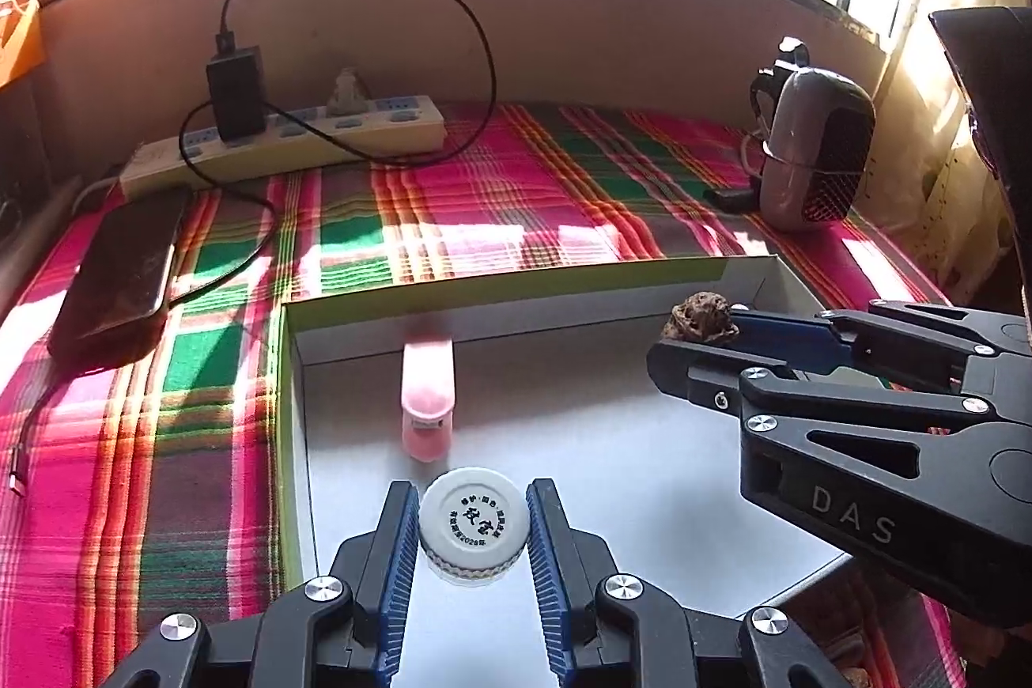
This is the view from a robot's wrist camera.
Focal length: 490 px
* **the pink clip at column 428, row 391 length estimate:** 4.3 centimetres.
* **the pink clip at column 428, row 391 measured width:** 1.7 centimetres.
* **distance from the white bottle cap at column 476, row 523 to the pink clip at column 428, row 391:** 6.0 centimetres.
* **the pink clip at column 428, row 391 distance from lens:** 15.9 centimetres.
